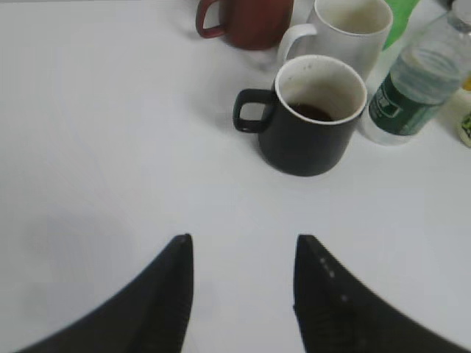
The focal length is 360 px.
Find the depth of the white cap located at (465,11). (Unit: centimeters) 26.8 cm
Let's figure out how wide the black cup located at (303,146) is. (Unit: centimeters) 11.4 cm
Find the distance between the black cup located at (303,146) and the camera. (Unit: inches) 12.9 in
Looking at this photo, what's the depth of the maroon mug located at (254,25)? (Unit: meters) 0.419 m
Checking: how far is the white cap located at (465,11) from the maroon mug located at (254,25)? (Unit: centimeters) 21.7 cm
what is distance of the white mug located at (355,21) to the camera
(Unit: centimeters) 41.2 cm
